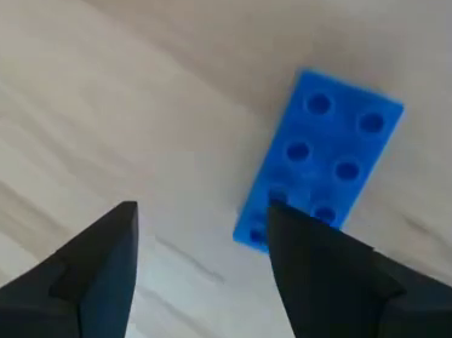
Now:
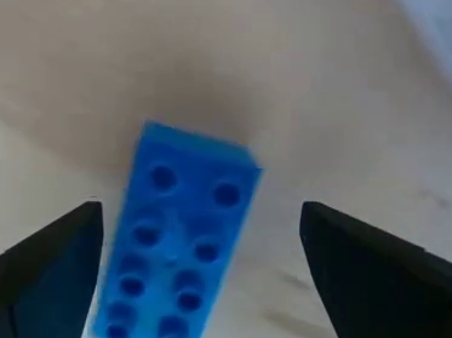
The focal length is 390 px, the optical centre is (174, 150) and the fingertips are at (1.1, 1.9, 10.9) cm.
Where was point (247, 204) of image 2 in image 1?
[389, 133]
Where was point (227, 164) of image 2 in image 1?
[374, 97]
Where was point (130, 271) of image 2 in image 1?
[278, 181]
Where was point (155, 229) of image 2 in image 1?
[306, 146]
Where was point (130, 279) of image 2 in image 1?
[277, 189]
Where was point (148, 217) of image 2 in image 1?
[300, 136]
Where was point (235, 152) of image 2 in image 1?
[376, 96]
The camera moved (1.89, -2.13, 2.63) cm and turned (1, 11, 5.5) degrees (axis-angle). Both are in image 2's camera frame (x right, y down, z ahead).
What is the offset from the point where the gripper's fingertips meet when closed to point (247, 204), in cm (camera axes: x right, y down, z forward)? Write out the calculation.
In image 1: (389, 133)
Lens distortion: small
Without the rotation = (389, 133) rotated by (-1, -11, -5.5) degrees = (298, 125)
Disparity in y = 125 - 204 = -79 px
Pixels from centre = 125 - 150 = -25 px
Depth = (focal length × move down - pixels from centre × move ahead) / disparity = (390 × (-2.13) - (-25) × 2.63) / (-79) = (-830.7 - (-65.75)) / (-79) = -764.95 / (-79) = 9.7 cm
Right of the camera = (x - centre x) × depth / focal length = (247 - 174) × 9.7 / 390 = 1.8 cm
Down from the camera = (y - centre y) × depth / focal length = (204 - 150) × 9.7 / 390 = 1.3 cm
From the fingertips = (right, down, depth) - fingertips = (1.8, 1.3, 9.7) - (1.1, 1.9, 10.9) = (0.7, -0.6, -1.2) cm
If I closed now, would that point be between the fingertips? yes
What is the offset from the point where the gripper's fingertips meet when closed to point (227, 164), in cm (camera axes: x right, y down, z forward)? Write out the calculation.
In image 1: (374, 97)
Lens distortion: small
Without the rotation = (374, 97) rotated by (-1, -11, -5.5) degrees = (282, 93)
Disparity in y = 93 - 164 = -71 px
Pixels from centre = 93 - 150 = -57 px
Depth = (focal length × move down - pixels from centre × move ahead) / disparity = (390 × (-2.13) - (-57) × 2.63) / (-71) = (-830.7 - (-149.91)) / (-71) = -680.79 / (-71) = 9.6 cm
Right of the camera = (x - centre x) × depth / focal length = (227 - 174) × 9.6 / 390 = 1.3 cm
Down from the camera = (y - centre y) × depth / focal length = (164 - 150) × 9.6 / 390 = 0.3 cm
From the fingertips = (right, down, depth) - fingertips = (1.3, 0.3, 9.6) - (1.1, 1.9, 10.9) = (0.2, -1.6, -1.3) cm
If I closed now, would that point be between the fingertips? no
